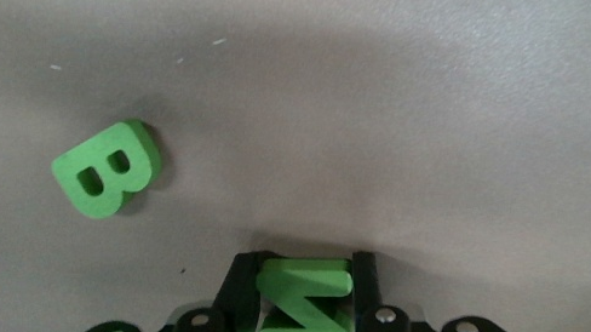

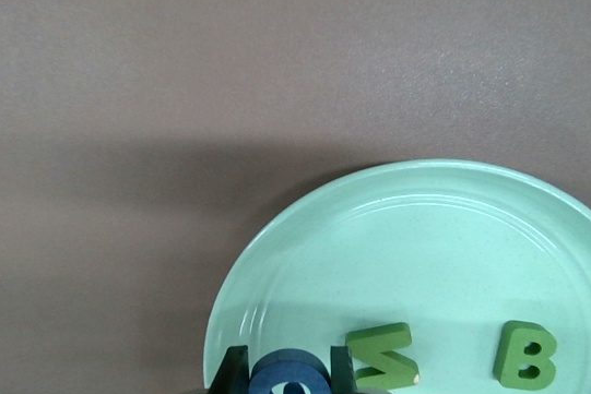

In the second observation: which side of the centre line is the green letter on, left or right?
right

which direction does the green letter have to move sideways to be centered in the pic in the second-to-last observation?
right

